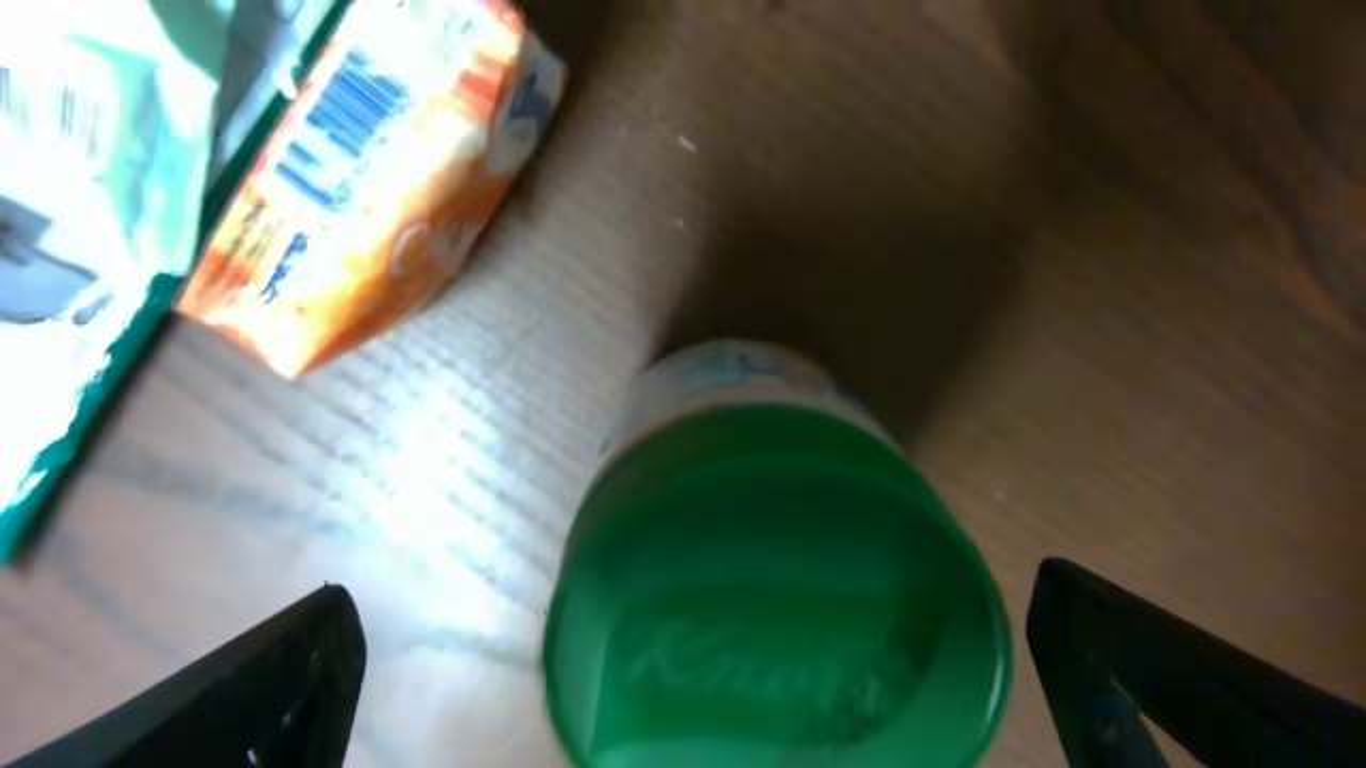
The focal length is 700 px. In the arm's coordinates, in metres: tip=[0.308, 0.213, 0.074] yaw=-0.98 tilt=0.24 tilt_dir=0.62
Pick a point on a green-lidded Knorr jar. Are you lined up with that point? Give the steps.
Green-lidded Knorr jar: pixel (780, 609)
Going straight down, the gripper lands at: (675, 634)
Offset right in the picture ≈ 0.013 m
Offset up in the picture ≈ 0.006 m
Picture right, in the arm's axes = (cos(yaw), sin(yaw)) = (cos(-0.98), sin(-0.98)) = (0.557, -0.830)
Picture up, in the arm's axes = (-sin(yaw), cos(yaw)) = (0.830, 0.557)
Move = offset right × picture right + offset up × picture up = 0.013 × (0.557, -0.830) + 0.006 × (0.830, 0.557) = (0.012, -0.007) m
New position = tip + move = (0.308, 0.213) + (0.012, -0.007) = (0.320, 0.206) m
Length of the move = √(0.012² + (-0.007)²) = 0.014 m
Lined up (within 0.02 m)? 0.014 < 0.02, so yes
